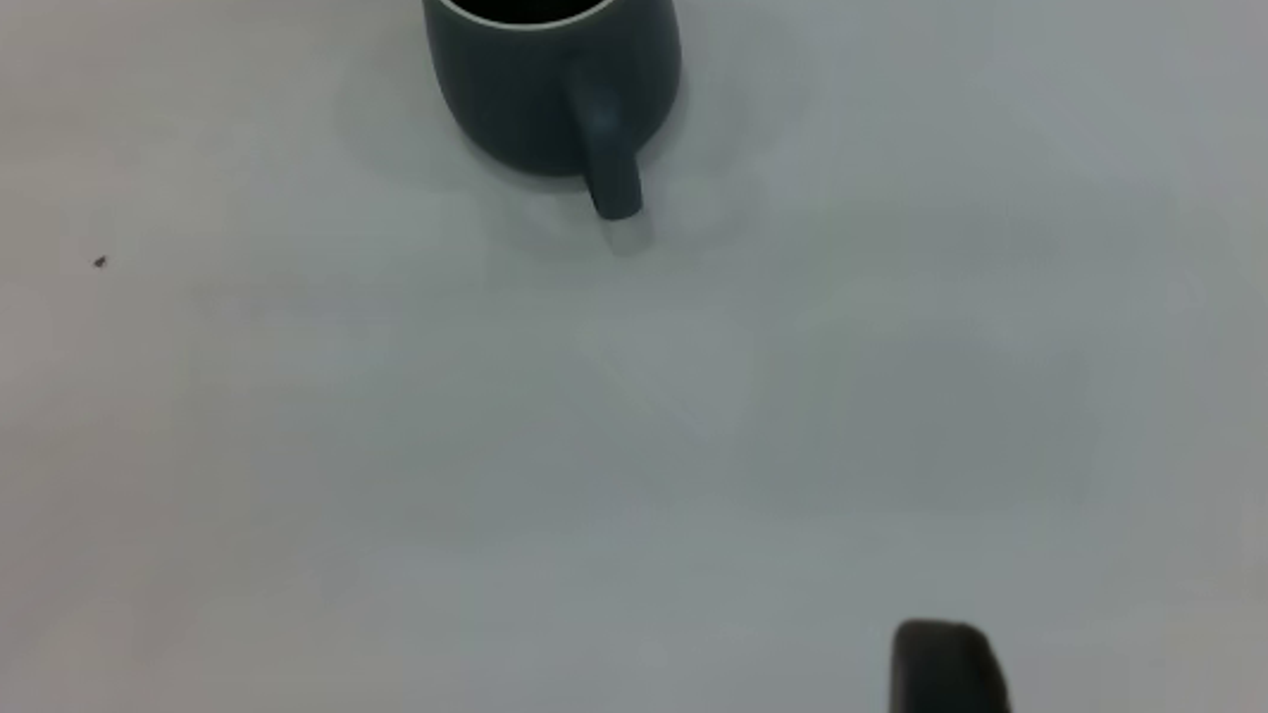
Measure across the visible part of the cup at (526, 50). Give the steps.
Physical size ≈ 9.5 cm
Opposite edges: (434, 69), (675, 21)
Size in the image = √((675 − 434)² + (69 − 21)²) = 246 px
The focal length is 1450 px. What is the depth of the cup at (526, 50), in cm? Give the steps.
Distance = focal length × physical size ÷ size in the image = 1450 × 9.5 ÷ 246 = 56.0 cm
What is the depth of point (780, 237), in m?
0.56
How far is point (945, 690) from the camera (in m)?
0.11
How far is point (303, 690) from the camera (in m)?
0.48
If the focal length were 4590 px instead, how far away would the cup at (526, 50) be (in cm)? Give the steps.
Distance = focal length × physical size ÷ size in the image = 4590 × 9.5 ÷ 246 = 177.3 cm
